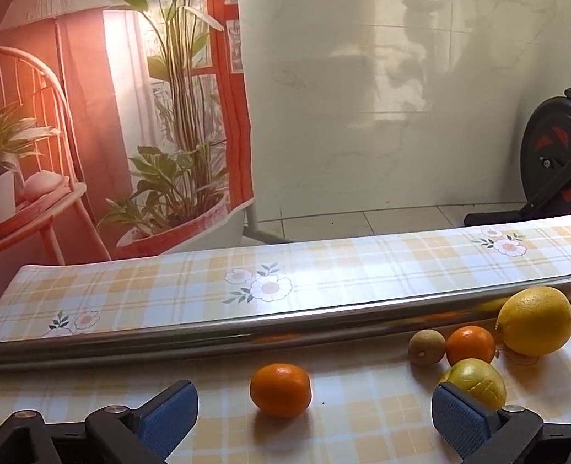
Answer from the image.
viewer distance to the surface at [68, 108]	713 millimeters
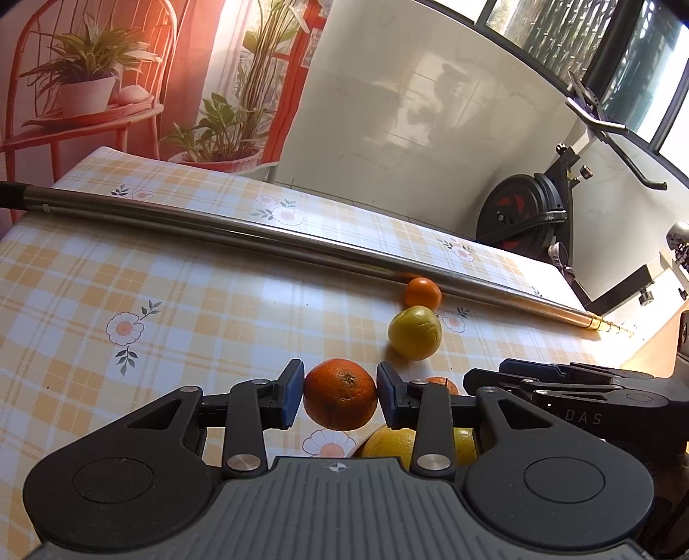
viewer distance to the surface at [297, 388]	125 millimeters
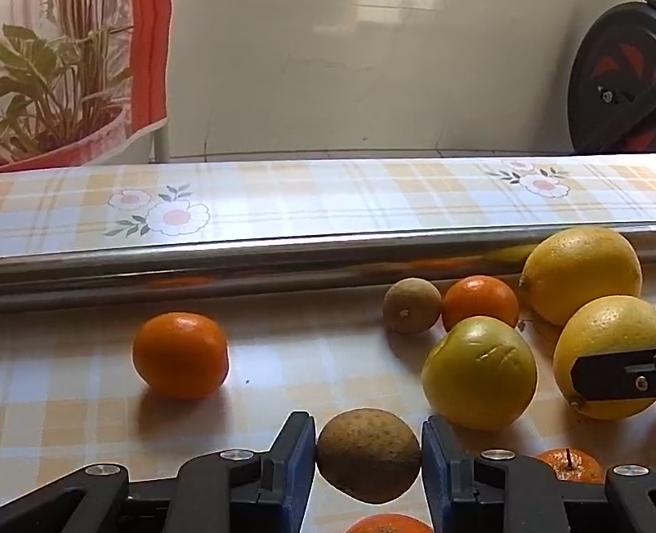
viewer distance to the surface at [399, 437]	139 millimeters
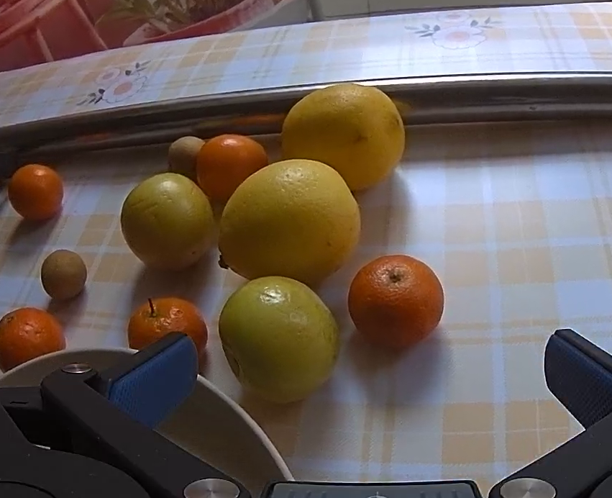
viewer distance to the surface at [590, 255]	220 millimeters
